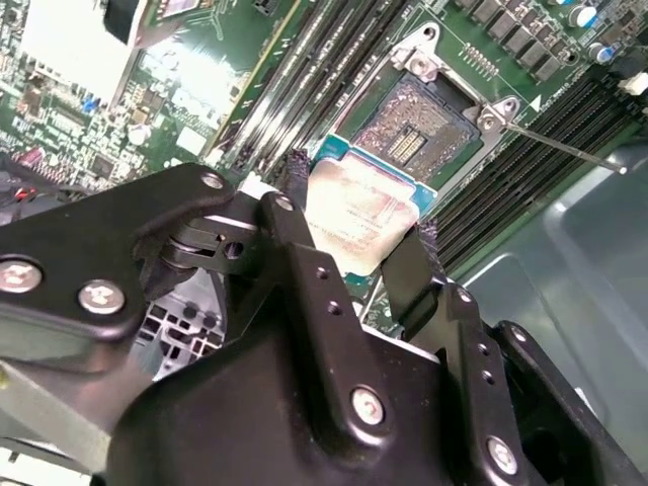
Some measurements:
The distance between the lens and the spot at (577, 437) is 8.4 centimeters.
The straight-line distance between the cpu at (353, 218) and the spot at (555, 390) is 8.1 centimeters.
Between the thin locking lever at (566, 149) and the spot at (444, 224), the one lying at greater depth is the spot at (444, 224).
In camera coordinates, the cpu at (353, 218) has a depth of 14.6 centimeters.
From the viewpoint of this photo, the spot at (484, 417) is 7.2 centimeters away.
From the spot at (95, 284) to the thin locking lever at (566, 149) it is 17.4 centimeters.
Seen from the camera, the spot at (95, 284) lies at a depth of 6.2 centimeters.
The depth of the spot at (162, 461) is 4.9 centimeters.
